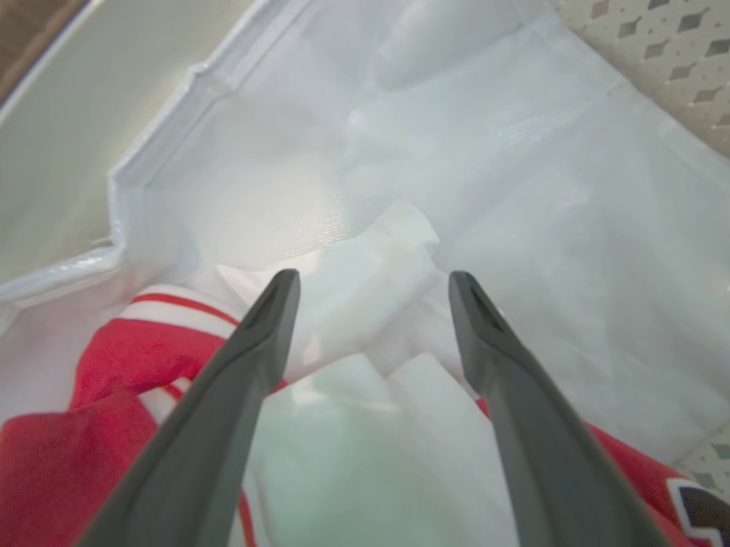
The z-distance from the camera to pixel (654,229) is 15 centimeters.
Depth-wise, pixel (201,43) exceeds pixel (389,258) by 6 centimeters.
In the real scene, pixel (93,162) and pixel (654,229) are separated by 30 centimeters, point to point.
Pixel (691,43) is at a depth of 12 centimeters.
